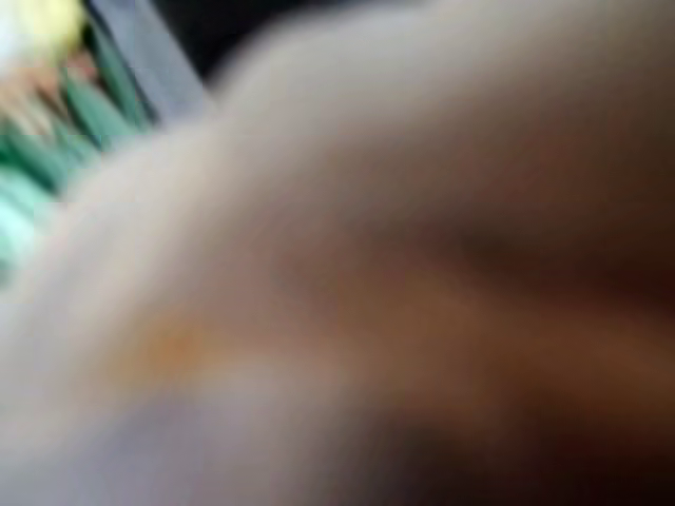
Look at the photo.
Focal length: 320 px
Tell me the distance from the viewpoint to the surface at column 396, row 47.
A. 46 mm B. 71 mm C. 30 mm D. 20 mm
B
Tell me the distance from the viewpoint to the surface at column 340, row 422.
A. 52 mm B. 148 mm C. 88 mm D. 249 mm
A
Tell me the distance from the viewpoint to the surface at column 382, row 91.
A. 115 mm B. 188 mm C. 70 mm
C
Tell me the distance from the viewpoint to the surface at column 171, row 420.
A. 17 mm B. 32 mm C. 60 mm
C
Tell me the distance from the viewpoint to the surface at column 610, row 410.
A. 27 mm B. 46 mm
B
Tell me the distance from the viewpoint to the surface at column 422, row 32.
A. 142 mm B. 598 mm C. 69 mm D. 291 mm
C
